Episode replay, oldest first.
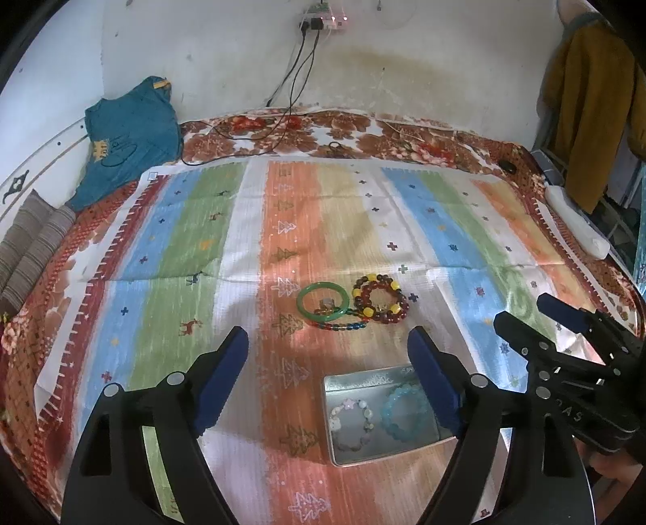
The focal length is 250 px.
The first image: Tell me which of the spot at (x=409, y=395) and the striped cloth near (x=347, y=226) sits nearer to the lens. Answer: spot at (x=409, y=395)
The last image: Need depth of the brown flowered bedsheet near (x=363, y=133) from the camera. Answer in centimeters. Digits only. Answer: 76.4
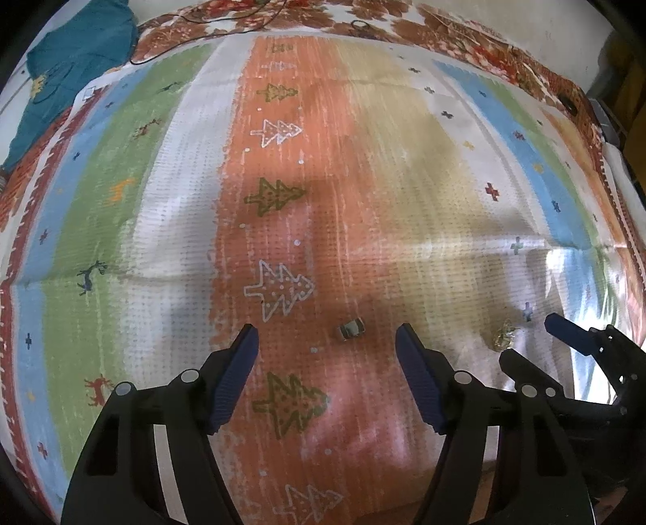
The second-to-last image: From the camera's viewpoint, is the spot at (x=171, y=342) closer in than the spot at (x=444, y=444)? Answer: no
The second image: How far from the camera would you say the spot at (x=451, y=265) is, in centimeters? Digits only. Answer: 15.5
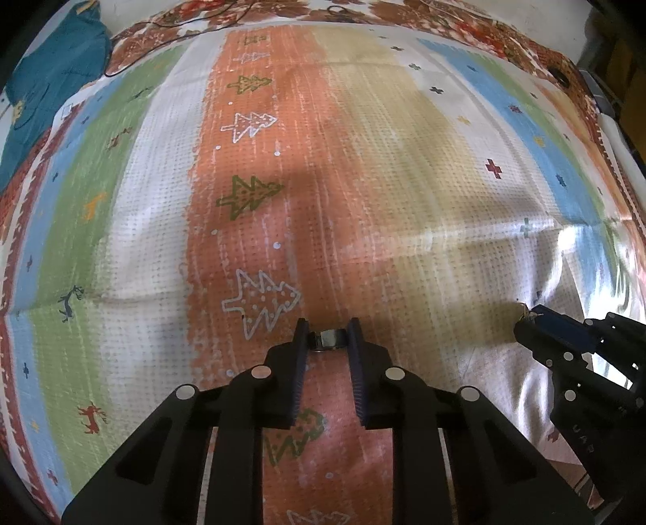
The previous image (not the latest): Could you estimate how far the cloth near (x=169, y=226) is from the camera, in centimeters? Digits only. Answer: 14.1
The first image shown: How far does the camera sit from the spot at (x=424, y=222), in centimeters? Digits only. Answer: 49.0
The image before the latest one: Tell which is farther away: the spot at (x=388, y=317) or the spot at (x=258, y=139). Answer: spot at (x=258, y=139)
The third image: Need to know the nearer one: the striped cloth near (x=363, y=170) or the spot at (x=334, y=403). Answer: spot at (x=334, y=403)
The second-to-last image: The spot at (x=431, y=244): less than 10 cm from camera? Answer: no
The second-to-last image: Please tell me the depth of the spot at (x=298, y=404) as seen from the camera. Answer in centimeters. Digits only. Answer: 11.7
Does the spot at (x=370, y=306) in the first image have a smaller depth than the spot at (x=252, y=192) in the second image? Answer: no
